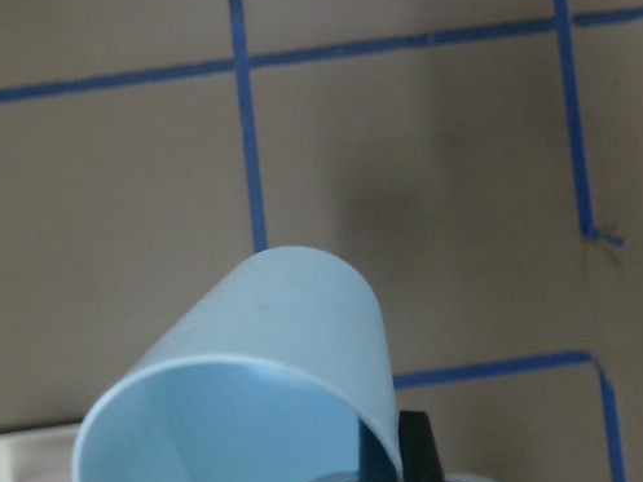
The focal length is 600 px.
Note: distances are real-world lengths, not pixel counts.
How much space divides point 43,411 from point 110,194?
0.163 m

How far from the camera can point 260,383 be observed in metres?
0.202

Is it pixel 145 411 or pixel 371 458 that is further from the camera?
pixel 145 411

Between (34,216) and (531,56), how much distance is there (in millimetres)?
384

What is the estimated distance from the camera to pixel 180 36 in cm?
44.8

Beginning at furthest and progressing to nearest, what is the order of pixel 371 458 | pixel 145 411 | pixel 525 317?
pixel 525 317 → pixel 145 411 → pixel 371 458

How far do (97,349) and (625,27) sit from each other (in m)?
0.456

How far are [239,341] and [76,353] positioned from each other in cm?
35.7

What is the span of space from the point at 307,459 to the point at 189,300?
279mm

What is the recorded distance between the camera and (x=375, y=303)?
197 millimetres

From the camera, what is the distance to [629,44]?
435 mm

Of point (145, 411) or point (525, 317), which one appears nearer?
point (145, 411)

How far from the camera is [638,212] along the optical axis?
1.416 ft

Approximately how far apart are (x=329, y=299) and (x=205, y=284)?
0.292 metres

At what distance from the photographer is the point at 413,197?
0.439m

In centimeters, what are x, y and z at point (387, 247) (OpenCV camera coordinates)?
(4.9, 0.5, 43.9)

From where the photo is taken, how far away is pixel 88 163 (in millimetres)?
448

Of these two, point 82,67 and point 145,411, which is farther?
point 82,67

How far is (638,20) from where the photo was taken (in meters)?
0.435

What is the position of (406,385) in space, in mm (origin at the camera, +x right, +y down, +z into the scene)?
(62, 105, 435)

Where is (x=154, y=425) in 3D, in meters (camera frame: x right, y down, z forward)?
(-0.044, 0.049, 0.161)

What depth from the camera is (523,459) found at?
430mm

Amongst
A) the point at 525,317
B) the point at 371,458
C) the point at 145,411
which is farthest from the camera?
the point at 525,317
